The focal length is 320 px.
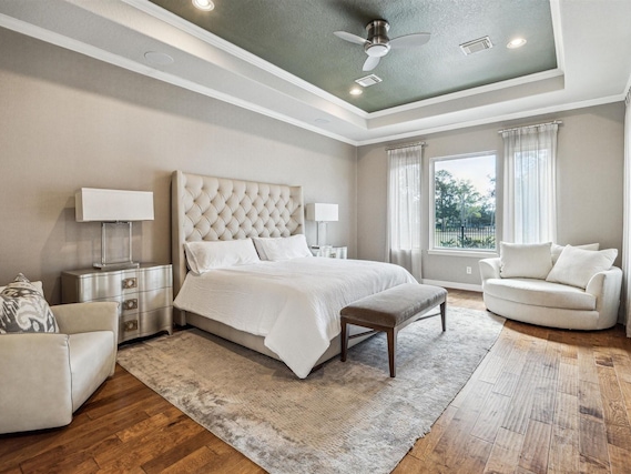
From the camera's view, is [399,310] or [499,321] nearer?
[399,310]

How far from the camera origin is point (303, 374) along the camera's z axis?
2429 mm

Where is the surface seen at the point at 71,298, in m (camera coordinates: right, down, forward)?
(-2.13, 0.53, 2.89)

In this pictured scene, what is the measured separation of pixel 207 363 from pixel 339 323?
3.85 feet

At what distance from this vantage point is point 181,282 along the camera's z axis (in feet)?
12.2

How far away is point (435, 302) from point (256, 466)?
2150mm

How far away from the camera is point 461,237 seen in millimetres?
5563

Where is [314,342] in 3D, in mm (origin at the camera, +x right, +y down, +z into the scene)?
(-6, 792, 2441)

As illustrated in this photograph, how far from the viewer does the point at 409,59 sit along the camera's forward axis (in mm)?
3734

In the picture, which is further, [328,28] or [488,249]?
[488,249]

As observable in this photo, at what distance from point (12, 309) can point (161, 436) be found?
1.17 metres

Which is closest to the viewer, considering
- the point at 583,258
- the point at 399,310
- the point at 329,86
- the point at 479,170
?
the point at 399,310

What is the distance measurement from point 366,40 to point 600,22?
186cm

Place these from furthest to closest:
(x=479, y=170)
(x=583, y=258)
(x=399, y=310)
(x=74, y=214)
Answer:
(x=479, y=170), (x=583, y=258), (x=74, y=214), (x=399, y=310)

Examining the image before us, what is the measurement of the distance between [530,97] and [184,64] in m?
4.23

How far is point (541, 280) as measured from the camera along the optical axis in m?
4.07

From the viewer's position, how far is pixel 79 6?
2503 mm

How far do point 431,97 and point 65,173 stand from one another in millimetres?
4710

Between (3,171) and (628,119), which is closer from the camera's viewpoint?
(3,171)

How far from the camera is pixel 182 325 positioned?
3.67m

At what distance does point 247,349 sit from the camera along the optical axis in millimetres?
3094

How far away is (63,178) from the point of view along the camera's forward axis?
3053 mm

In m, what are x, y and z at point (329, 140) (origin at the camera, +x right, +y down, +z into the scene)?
(0.27, -1.80, 6.03)
